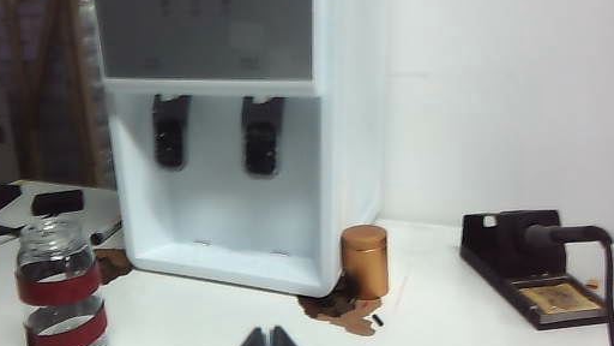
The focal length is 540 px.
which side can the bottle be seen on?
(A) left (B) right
(A) left

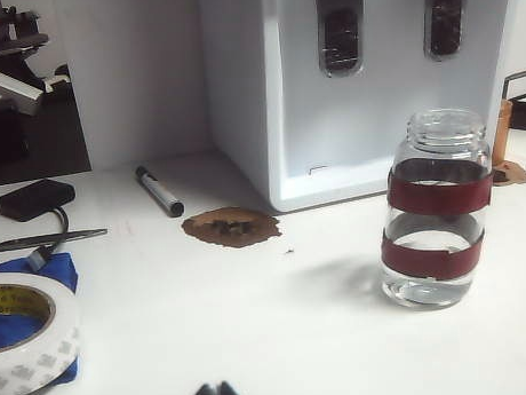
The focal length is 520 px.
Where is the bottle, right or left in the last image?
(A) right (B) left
(A) right

